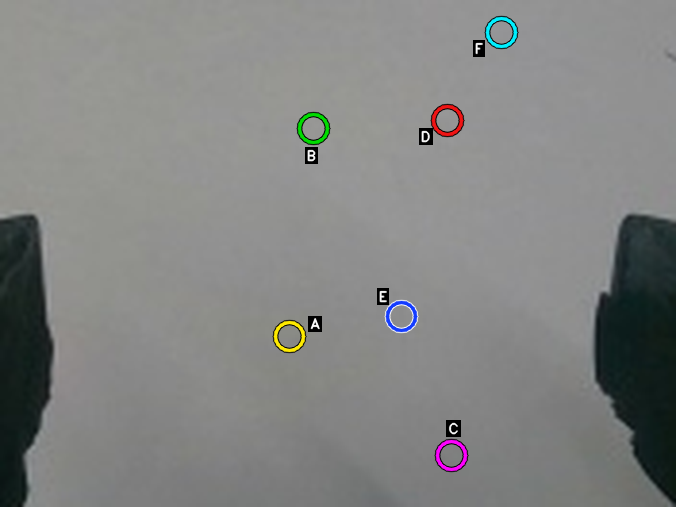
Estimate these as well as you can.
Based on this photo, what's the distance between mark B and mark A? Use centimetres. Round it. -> 5 cm
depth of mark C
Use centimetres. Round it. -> 14 cm
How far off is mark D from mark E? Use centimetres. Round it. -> 6 cm
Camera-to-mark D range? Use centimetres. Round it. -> 19 cm
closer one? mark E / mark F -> mark E
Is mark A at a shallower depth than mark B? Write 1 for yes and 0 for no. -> 1
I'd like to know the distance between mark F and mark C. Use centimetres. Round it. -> 12 cm
